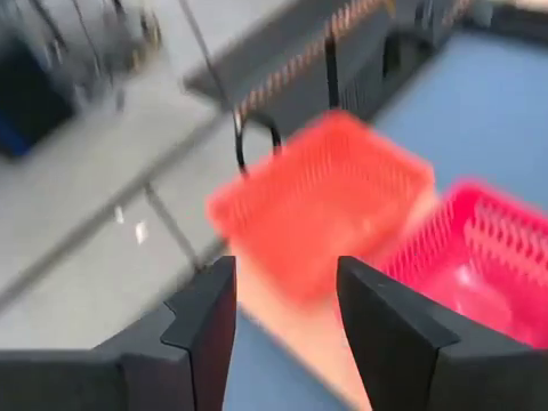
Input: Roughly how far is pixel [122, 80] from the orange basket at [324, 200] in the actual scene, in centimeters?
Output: ~223.0 centimeters
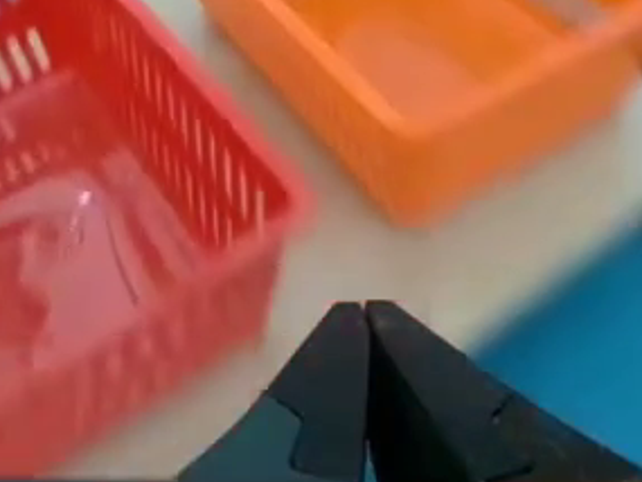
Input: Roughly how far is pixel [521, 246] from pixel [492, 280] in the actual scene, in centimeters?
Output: ~1.4 centimeters
